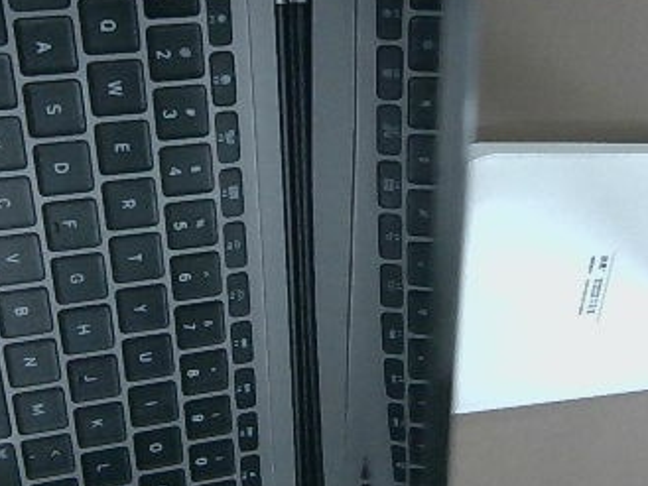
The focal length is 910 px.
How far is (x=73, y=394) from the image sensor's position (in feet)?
1.074

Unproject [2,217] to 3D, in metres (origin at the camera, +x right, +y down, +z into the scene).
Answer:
(-0.103, -0.008, 0.296)

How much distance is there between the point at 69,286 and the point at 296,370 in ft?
0.312

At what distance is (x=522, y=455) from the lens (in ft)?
1.478

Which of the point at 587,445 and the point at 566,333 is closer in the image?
the point at 566,333

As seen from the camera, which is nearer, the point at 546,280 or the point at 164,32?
the point at 164,32

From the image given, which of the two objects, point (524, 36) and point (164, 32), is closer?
point (164, 32)

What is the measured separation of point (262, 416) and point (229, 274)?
0.210 ft

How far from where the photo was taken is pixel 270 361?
13.87 inches

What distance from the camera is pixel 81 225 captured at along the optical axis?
1.001ft

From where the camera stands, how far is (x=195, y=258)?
324mm

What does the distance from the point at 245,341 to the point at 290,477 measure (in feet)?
0.224

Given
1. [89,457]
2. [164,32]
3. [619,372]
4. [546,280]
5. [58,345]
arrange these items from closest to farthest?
[164,32] → [58,345] → [89,457] → [546,280] → [619,372]

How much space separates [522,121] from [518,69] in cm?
2.3

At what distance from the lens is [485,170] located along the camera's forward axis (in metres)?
0.363

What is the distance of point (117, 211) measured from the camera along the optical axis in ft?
1.009

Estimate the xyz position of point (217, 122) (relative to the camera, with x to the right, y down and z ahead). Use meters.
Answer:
(-0.036, -0.041, 0.309)

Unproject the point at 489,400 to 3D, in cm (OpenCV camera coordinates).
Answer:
(7.4, 7.1, 41.4)

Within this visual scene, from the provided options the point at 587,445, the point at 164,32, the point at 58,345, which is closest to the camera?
the point at 164,32

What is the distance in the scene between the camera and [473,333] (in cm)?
39.5

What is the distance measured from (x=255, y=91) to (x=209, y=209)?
4.4 cm

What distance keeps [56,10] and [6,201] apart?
0.207ft

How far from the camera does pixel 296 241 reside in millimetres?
335
